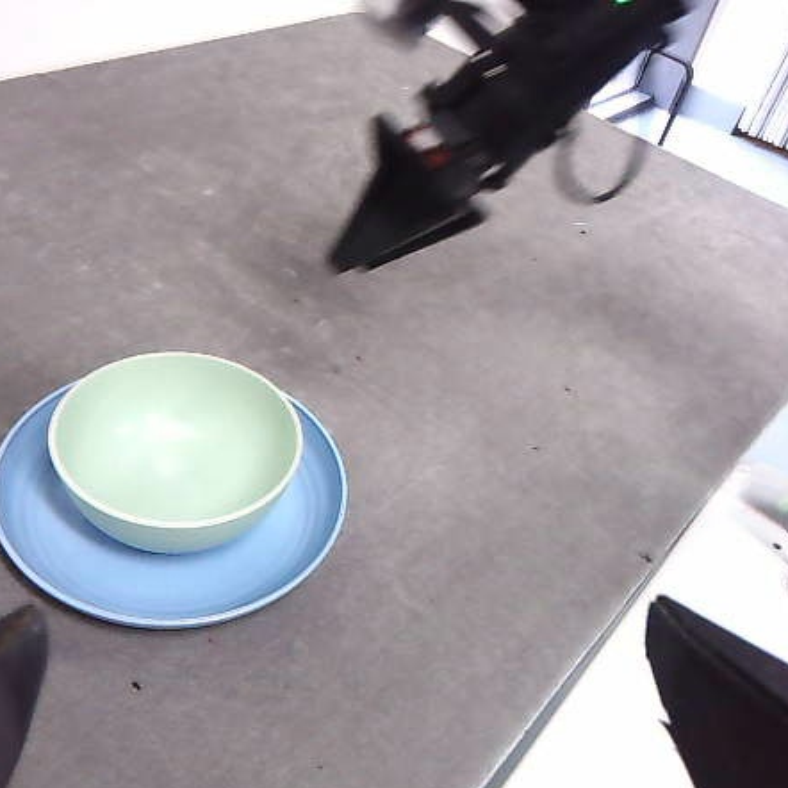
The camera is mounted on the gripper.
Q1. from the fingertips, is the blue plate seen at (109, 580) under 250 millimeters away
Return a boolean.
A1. false

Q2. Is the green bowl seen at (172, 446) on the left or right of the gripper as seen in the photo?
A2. left

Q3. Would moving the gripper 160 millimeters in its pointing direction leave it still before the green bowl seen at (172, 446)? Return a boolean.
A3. true

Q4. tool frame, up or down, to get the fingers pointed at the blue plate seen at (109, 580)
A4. down

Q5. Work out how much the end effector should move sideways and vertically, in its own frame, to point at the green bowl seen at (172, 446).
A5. left: 114 millimeters, then down: 119 millimeters

